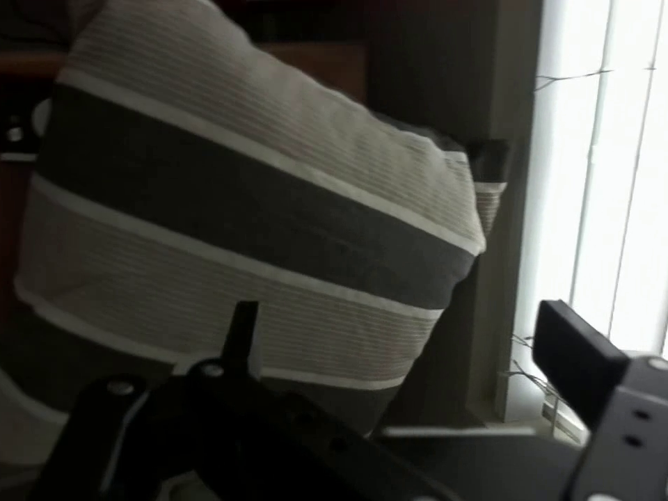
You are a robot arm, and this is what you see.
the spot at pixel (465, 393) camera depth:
0.659 m
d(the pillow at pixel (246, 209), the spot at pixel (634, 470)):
0.304 m
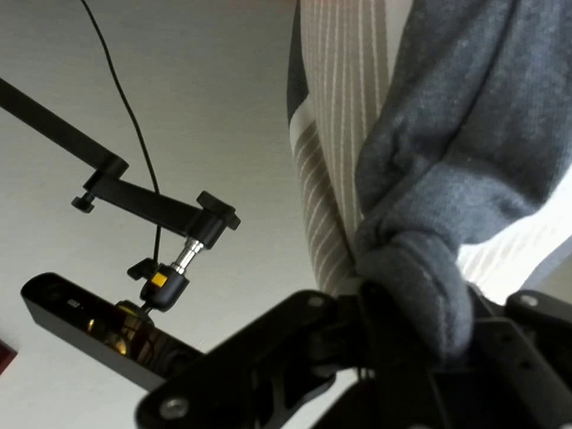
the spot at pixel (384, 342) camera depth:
0.094 m
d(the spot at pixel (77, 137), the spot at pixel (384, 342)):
0.503 m
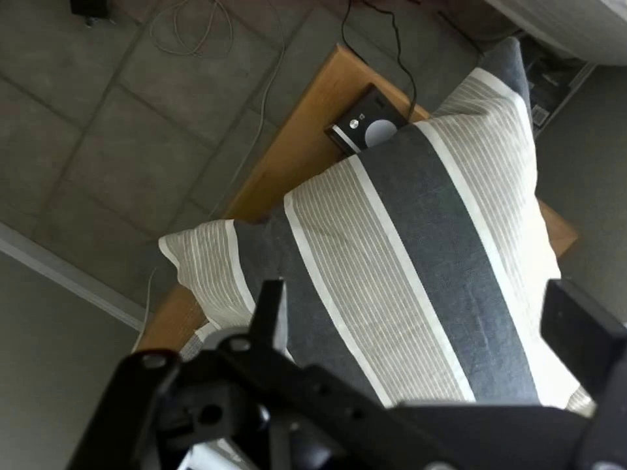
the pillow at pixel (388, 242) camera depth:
0.463 m
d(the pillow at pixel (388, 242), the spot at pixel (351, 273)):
0.048 m
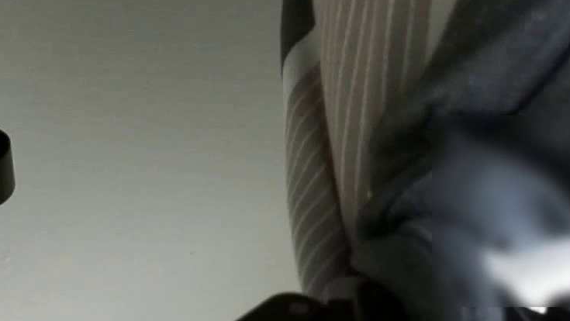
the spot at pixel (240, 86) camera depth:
0.811 m
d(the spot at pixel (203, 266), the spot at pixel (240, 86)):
0.265 m
